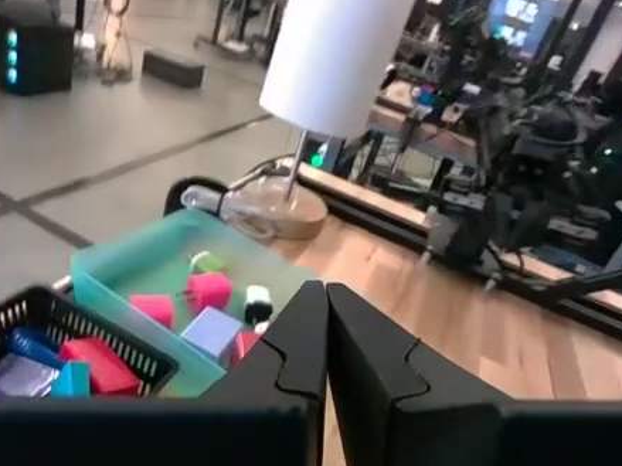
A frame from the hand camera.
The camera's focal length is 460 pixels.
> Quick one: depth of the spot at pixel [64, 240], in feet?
5.5 feet
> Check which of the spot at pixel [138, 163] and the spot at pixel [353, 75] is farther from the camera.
the spot at pixel [138, 163]
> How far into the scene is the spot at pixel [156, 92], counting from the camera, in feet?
11.0 feet
